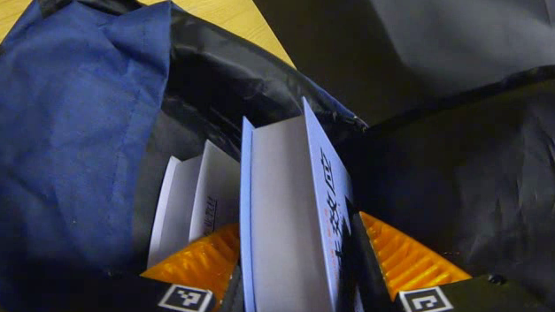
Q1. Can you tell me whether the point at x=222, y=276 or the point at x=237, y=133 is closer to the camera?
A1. the point at x=222, y=276

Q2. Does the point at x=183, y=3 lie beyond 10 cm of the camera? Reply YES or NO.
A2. YES

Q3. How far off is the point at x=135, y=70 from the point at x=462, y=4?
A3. 50.2 cm

